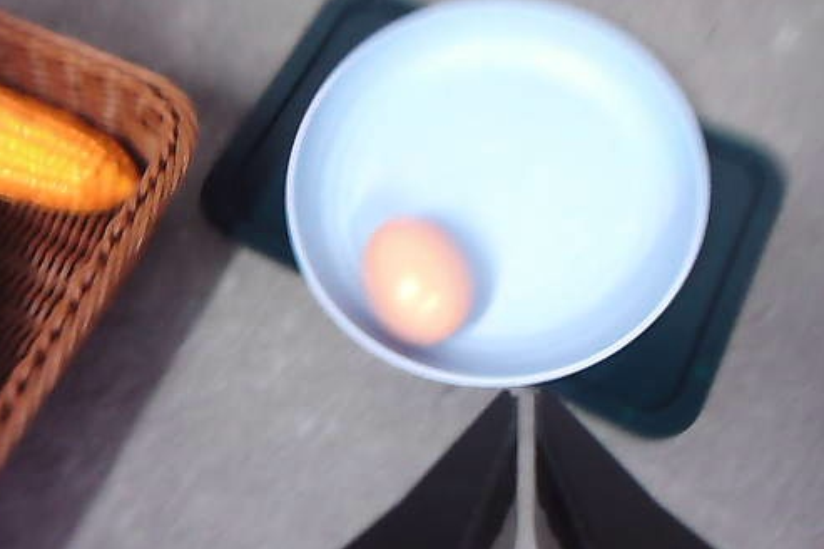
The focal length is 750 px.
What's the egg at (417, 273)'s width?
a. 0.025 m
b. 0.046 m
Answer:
b. 0.046 m
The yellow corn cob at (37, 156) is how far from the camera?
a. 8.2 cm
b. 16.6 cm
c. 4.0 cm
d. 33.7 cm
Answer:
d. 33.7 cm
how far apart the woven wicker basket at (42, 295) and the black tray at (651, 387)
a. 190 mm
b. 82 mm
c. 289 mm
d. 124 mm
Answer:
c. 289 mm
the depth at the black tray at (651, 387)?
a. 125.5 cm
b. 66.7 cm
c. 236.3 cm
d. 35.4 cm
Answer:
d. 35.4 cm
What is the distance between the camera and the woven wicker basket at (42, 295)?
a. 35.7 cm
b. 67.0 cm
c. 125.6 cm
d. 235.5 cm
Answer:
a. 35.7 cm
